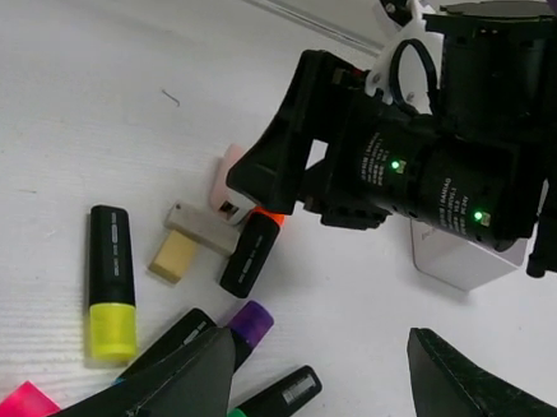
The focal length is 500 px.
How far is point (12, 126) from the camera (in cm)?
32.5
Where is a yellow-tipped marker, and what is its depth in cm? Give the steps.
Position in the image: (110, 288)
Endpoints: (89, 284), (133, 282)
Apparent size = √((133 - 89)² + (284 - 282)²) = 44 px
True size ≈ 2.6 cm
Depth = focal length × true size / apparent size = 500 × 2.6 / 44 = 29.5 cm
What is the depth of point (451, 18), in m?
0.219
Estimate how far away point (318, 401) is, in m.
0.388
